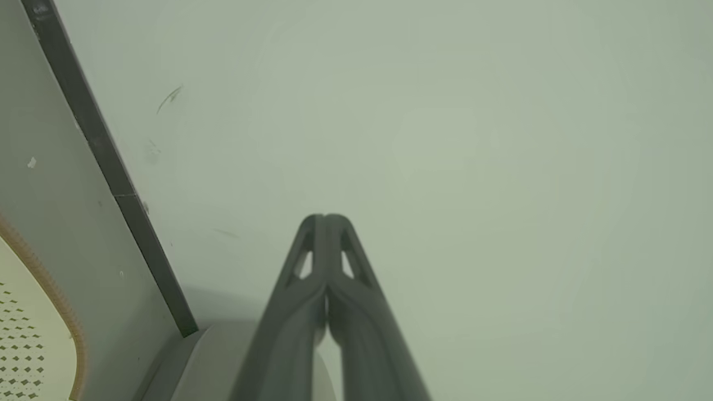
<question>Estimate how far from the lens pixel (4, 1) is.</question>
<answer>roughly 46.5 cm</answer>
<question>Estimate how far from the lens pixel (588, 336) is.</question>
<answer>roughly 74.7 cm</answer>
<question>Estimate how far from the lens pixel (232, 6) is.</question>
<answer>roughly 49.2 cm</answer>
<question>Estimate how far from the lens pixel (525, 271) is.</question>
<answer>roughly 68.4 cm</answer>
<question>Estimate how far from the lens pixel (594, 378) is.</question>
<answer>roughly 80.4 cm</answer>
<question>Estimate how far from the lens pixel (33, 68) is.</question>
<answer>roughly 51.2 cm</answer>
